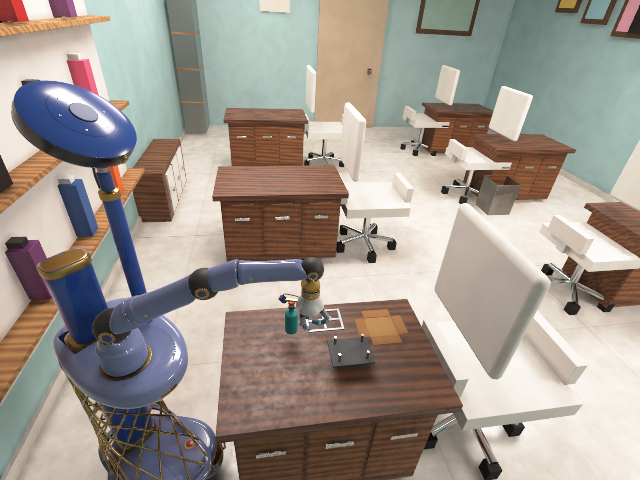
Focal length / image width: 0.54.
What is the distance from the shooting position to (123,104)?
2.880 metres

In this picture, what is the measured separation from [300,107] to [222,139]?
1.723 meters

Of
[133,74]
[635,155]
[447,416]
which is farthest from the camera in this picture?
[133,74]

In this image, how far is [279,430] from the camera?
130.4cm

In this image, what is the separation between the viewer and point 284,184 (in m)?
3.051

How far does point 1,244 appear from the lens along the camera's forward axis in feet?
5.420

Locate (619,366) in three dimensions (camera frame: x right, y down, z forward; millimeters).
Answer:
(2133, 901, 2547)

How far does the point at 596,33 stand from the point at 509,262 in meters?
5.726

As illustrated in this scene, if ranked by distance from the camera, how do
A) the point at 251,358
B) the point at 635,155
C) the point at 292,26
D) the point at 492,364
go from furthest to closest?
the point at 292,26, the point at 635,155, the point at 251,358, the point at 492,364

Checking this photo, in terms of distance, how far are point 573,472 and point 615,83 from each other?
5.071m

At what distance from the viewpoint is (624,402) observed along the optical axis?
230.7 cm

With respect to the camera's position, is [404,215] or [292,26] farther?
[292,26]

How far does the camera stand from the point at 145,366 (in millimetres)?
1199

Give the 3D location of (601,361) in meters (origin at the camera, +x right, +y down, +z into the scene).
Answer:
(2.028, 0.875, 2.576)

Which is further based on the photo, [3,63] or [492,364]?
[3,63]

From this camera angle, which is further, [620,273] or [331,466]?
[620,273]

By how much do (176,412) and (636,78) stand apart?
6182mm

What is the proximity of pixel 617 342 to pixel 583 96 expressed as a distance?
13.535 feet

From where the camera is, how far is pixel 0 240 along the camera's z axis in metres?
1.647

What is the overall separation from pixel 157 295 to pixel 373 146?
5.751 meters

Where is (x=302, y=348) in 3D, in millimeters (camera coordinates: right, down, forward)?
(-79, 488, 1608)

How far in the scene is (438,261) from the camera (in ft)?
11.495

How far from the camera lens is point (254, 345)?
5.273ft
